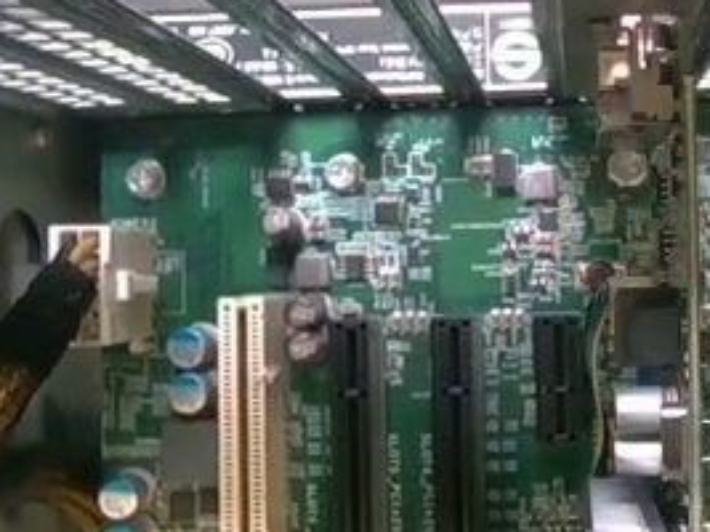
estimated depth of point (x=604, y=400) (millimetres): 207
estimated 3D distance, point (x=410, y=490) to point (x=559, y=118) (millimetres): 82
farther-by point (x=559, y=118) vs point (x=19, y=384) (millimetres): 47
